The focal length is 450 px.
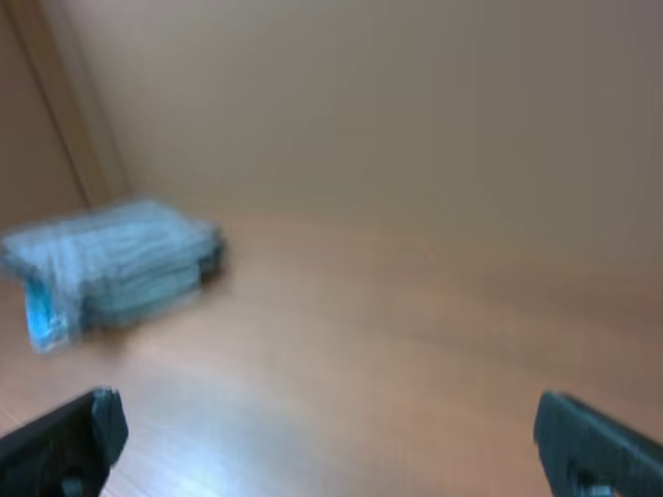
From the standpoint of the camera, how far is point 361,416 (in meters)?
0.43

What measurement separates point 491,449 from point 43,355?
1.808 feet

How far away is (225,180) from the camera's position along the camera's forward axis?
879 millimetres

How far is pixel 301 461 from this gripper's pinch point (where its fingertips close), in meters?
0.34

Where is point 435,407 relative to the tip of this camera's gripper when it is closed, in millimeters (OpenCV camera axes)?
(99, 116, 327)

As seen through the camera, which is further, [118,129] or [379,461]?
[118,129]

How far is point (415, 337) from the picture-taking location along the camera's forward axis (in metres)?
0.51

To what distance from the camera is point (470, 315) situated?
52.7 centimetres

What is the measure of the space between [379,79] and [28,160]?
71.2 centimetres

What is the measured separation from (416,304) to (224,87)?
1.599ft

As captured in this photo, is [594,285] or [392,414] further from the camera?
[594,285]

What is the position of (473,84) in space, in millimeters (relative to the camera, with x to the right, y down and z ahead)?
(176, -203, 555)

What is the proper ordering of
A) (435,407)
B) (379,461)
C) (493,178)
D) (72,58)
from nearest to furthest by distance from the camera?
(379,461), (435,407), (493,178), (72,58)

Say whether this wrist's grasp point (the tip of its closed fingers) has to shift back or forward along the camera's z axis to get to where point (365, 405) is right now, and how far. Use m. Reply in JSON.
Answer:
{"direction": "forward", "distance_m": 0.342}

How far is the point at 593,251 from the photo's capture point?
0.59 metres

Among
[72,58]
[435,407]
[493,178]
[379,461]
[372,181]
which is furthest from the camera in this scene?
[72,58]

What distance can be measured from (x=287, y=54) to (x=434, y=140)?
0.25 meters

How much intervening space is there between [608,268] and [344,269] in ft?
1.12

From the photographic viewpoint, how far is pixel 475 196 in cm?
63.3

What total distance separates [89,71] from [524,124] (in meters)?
0.85

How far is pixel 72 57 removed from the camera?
900 mm

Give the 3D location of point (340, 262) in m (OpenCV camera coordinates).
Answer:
(0.014, 0.022, 0.670)

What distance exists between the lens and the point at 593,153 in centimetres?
52.9

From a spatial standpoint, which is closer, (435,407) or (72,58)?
(435,407)

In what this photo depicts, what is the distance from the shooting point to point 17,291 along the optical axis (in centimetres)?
74.1

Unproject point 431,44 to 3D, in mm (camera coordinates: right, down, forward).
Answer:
(124, -253, 554)

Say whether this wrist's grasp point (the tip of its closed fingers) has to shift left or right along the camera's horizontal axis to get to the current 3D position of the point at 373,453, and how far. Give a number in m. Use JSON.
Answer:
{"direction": "right", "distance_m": 0.037}
